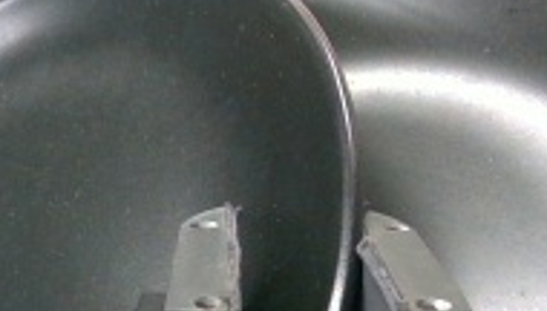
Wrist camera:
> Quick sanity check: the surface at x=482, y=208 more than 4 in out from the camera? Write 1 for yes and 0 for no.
1
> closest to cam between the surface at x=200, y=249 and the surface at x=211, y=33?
The surface at x=200, y=249.
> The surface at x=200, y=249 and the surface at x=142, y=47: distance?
4.6 in.
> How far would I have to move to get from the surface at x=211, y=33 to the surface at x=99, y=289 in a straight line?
3.0 in.
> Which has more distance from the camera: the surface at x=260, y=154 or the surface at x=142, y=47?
The surface at x=142, y=47.
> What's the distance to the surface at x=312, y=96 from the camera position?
5.0 in.
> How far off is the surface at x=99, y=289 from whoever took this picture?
6.6 in.
